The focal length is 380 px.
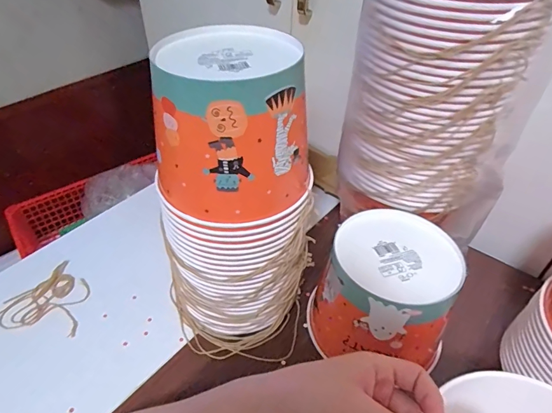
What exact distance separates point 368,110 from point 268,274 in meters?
0.207

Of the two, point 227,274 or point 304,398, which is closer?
point 304,398

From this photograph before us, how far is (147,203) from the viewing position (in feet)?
2.065

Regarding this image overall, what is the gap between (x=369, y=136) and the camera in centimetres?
43.3

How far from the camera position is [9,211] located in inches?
37.77

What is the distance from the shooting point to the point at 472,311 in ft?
1.851

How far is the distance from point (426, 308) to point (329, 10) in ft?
1.653

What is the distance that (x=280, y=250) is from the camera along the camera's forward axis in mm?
397

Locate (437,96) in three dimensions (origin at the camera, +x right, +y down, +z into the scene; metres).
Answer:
(0.150, -0.102, 0.367)

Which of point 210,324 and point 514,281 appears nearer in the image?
point 210,324

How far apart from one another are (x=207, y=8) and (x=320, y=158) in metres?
0.820

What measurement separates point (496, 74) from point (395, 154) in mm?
115

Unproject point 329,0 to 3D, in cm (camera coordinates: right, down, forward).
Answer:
(8.6, -33.5, 63.0)

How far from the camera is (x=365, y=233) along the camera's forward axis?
1.432ft

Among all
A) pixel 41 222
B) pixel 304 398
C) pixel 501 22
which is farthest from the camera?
pixel 41 222

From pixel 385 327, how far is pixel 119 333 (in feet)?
1.036

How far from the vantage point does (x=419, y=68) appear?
36.2 centimetres

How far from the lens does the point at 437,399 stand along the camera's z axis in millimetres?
265

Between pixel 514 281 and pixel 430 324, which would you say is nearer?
pixel 430 324

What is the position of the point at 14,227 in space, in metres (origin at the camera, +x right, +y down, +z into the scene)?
(-0.702, 0.057, 0.999)

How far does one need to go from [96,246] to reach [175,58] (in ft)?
1.165

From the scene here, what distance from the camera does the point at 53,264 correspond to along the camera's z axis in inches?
21.12

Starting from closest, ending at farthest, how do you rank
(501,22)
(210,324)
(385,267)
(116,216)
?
(501,22) → (385,267) → (210,324) → (116,216)
